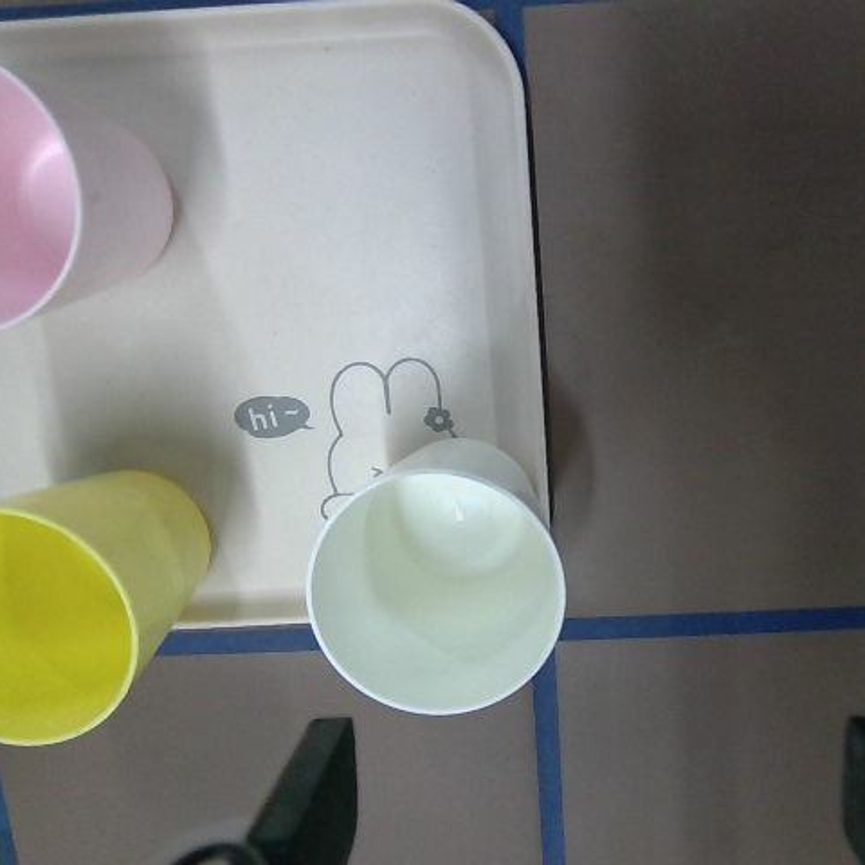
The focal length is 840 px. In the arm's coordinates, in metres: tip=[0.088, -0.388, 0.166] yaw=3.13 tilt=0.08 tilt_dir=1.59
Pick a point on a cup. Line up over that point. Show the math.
Cup: pixel (437, 595)
Spot straight below the gripper: (576, 499)
Error right in the picture ≈ -0.054 m
Error up in the picture ≈ -0.032 m
Picture right, in the arm's axes = (cos(yaw), sin(yaw)) = (cos(3.13), sin(3.13)) = (-1.000, 0.012)
Picture up, in the arm's axes = (-sin(yaw), cos(yaw)) = (-0.012, -1.000)
Move = error right · picture right + error up · picture up = -0.054 · (-1.000, 0.012) + (-0.032) · (-0.012, -1.000) = (0.054, 0.031) m
Goal = tip + move = (0.088, -0.388) + (0.054, 0.031) = (0.142, -0.357) m
Length of the move = √(0.054² + 0.031²) = 0.062 m
Already lined up (within 0.02 m)? 0.062 ≥ 0.02, so no
